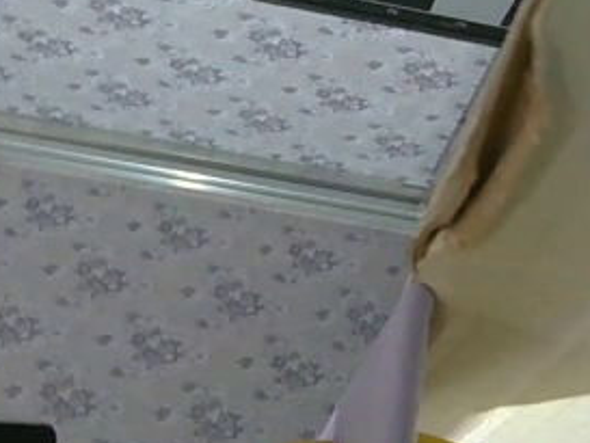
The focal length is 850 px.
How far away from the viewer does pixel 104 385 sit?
771 mm

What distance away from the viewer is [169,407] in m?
0.769

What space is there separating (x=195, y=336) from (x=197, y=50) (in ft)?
0.868

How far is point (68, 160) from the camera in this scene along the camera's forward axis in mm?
848

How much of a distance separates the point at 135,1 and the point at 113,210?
0.804ft

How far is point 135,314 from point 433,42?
14.69 inches

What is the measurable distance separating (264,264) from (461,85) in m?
0.270

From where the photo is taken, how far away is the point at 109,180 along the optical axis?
0.860 metres

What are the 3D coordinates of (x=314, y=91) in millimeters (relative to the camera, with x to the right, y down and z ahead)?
(18, -115, 741)

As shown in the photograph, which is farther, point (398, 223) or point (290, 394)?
point (398, 223)

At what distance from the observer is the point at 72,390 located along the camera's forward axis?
2.511 ft

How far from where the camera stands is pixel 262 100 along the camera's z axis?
76.6 cm

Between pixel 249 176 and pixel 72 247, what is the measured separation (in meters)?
0.184

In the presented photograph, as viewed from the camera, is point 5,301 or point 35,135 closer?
point 5,301

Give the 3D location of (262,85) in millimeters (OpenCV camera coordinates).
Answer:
(-28, -121, 746)

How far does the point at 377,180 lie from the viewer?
0.855 metres

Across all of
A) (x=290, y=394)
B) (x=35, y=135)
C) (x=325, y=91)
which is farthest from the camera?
(x=35, y=135)

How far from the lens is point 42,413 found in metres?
0.753

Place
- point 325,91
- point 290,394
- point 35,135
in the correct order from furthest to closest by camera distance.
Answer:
point 35,135
point 290,394
point 325,91

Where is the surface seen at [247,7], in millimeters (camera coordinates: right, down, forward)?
(-37, -168, 656)

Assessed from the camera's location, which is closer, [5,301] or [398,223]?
[5,301]

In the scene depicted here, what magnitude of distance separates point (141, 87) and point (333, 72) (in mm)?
183

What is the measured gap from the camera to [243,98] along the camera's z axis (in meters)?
0.767
